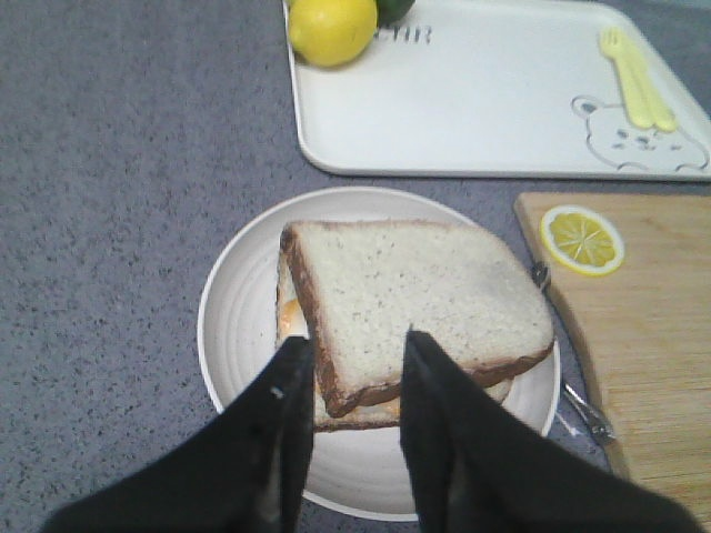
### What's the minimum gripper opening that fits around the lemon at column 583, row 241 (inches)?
2.3

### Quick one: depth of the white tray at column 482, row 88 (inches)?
19.3

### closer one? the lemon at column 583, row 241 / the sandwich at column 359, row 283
sandwich

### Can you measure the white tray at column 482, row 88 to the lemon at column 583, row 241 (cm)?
18.5

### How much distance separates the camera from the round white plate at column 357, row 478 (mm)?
271

